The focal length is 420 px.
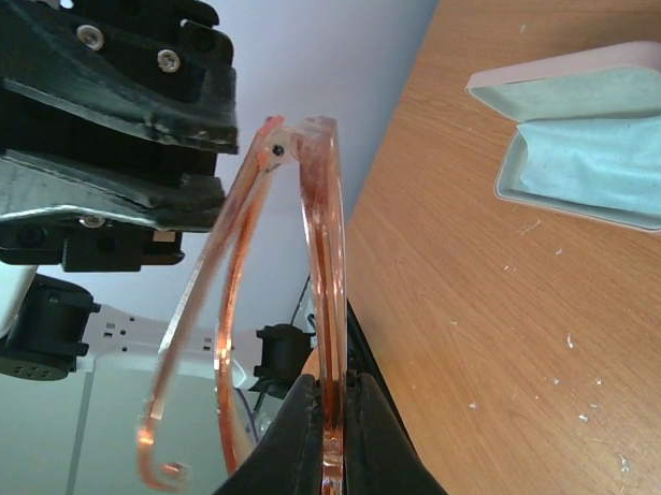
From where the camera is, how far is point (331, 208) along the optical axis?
0.10 m

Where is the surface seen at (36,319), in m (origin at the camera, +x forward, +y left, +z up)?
(0.416, 0.295, -0.072)

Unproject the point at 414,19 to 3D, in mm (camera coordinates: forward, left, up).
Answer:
(670, -135, 367)

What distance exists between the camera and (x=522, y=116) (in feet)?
1.15

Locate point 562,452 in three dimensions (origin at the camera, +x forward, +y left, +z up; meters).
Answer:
(0.290, -0.161, -0.143)

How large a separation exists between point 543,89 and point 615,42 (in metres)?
0.09

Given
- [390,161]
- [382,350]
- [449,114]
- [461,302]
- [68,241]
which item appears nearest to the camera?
[68,241]

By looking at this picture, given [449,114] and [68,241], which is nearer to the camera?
[68,241]

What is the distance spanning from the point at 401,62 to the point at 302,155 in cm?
68.4

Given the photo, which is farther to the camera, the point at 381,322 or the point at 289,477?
the point at 381,322

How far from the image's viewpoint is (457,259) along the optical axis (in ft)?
1.45

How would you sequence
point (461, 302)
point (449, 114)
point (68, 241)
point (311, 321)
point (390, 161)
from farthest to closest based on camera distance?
point (311, 321) > point (390, 161) > point (449, 114) > point (461, 302) > point (68, 241)

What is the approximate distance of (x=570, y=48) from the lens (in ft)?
1.17

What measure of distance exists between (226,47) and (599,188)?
277 mm

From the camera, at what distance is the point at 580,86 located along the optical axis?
10.13 inches

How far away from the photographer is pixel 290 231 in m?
0.81

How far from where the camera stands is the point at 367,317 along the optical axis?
0.60 m

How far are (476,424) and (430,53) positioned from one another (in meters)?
0.48

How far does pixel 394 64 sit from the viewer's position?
698mm

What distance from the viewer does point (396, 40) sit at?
2.231ft

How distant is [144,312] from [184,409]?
1.192ft

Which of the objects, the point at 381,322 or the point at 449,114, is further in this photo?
the point at 381,322

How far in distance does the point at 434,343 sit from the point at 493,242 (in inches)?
4.95
